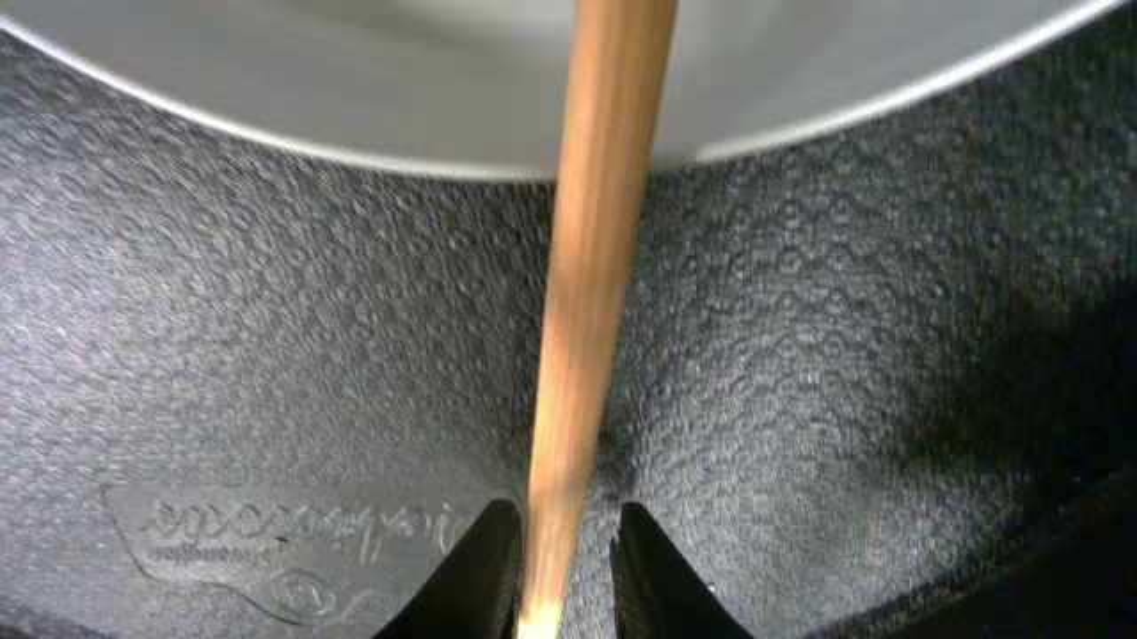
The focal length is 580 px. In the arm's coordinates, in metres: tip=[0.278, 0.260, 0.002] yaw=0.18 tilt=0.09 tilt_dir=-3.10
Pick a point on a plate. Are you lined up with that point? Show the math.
Plate: at (397, 86)
Going straight down, the gripper lands at: (566, 494)
Gap right in the image ~ -0.019 m
Gap up in the image ~ 0.068 m
Image right, in the arm's axes = (cos(yaw), sin(yaw)) = (cos(0.18), sin(0.18)) = (0.984, 0.179)
Image up, in the arm's axes = (-sin(yaw), cos(yaw)) = (-0.179, 0.984)
Move = gap right * image right + gap up * image up = -0.019 * (0.984, 0.179) + 0.068 * (-0.179, 0.984) = (-0.031, 0.064) m
Target = tip + move = (0.278, 0.260) + (-0.031, 0.064) = (0.247, 0.324) m
Distance to move = sqrt((-0.031)**2 + 0.064**2) = 0.071 m
Lined up (within 0.02 m)? 0.071 >= 0.02, so no
